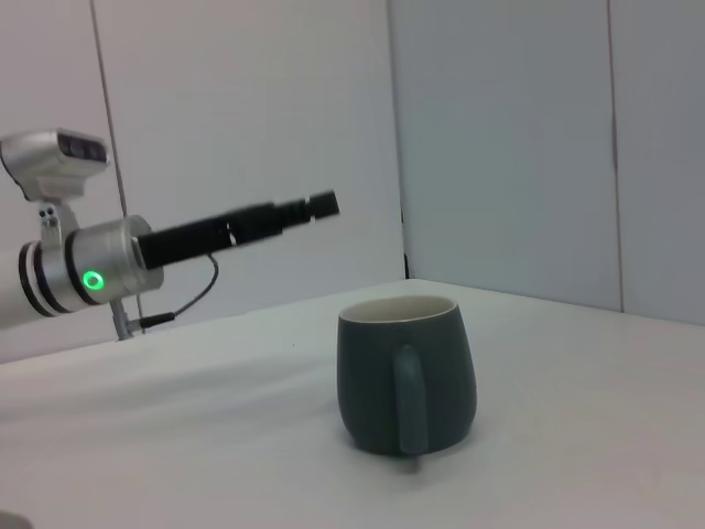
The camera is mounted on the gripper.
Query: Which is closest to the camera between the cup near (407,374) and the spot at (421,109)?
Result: the cup near (407,374)
